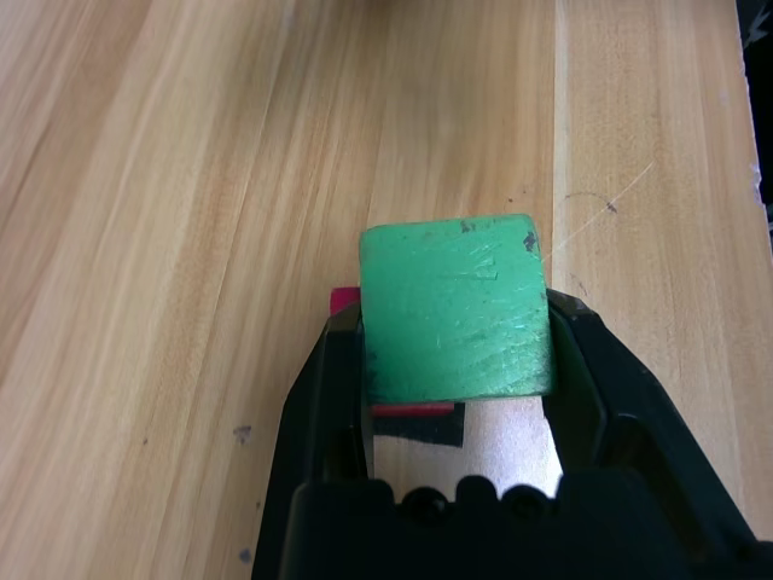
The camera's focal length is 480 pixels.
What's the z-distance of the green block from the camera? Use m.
0.113 meters

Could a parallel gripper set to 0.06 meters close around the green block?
yes

